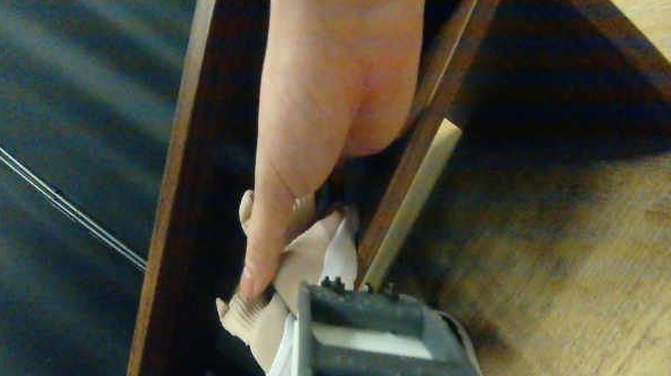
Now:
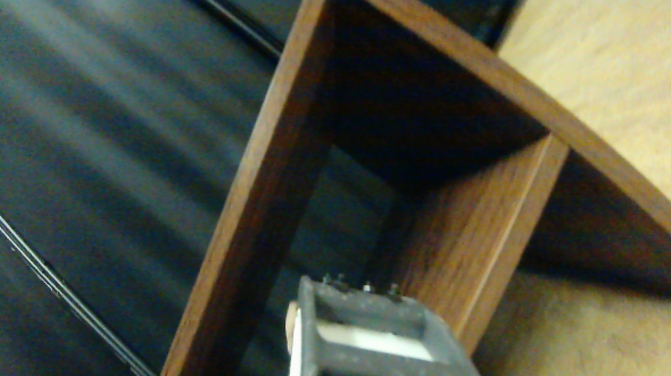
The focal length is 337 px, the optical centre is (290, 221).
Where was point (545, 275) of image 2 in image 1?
[521, 142]
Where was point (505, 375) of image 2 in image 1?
[475, 239]
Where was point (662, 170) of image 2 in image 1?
[645, 11]
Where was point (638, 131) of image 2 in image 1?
out of view
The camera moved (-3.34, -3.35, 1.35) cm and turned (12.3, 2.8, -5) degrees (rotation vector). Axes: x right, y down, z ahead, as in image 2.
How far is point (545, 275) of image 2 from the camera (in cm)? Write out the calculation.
Match in image 1: (521, 142)
Lens distortion: small
Without the rotation = (521, 142) rotated by (-12.3, -2.8, 5) degrees = (496, 235)
Shift in x = 496 - 545 = -49 px
Pixels from centre = 496 - 290 = 206 px
Depth = (focal length * move right - pixels from centre * move ahead) / shift = (337 * (-3.34) - 206 * 1.35) / (-49) = (-1125.58 - 278.1) / (-49) = -1403.68 / (-49) = 28.6 cm
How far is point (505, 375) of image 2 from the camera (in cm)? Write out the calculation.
Match in image 1: (475, 239)
Lens distortion: small
Without the rotation = (475, 239) rotated by (-12.3, -2.8, 5) degrees = (455, 328)
Shift in x = 455 - 505 = -50 px
Pixels from centre = 455 - 290 = 165 px
Depth = (focal length * move right - pixels from centre * move ahead) / shift = (337 * (-3.34) - 165 * 1.35) / (-50) = (-1125.58 - 222.75) / (-50) = -1348.33 / (-50) = 27.0 cm
